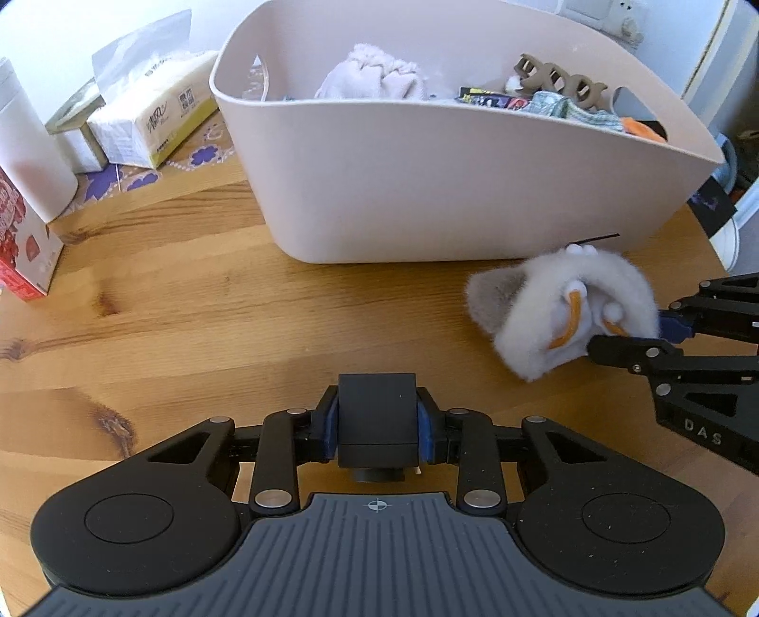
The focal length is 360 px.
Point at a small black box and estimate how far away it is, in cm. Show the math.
Pixel: (377, 418)
Edges: (378, 373), (378, 471)
Size in pixels = 471 − 373 = 98 px
Real size ≈ 3.7 cm
Distance from the camera = focal length × real size ÷ size in pixels = 360 × 3.7 ÷ 98 = 13.6 cm
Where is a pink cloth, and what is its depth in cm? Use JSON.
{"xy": [375, 81], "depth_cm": 14.8}
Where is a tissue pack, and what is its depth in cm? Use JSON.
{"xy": [152, 114], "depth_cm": 20.9}
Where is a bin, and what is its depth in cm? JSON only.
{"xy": [427, 190], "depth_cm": 13.9}
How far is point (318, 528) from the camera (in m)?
0.05
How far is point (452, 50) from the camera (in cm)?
24.0
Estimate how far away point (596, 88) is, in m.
0.21
